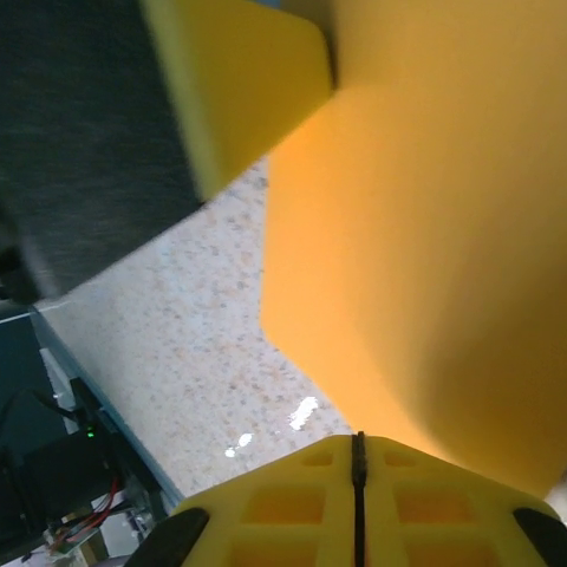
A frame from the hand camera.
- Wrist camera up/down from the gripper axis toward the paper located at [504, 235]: Up.
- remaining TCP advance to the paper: 0.9 centimetres.
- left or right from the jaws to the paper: Right.
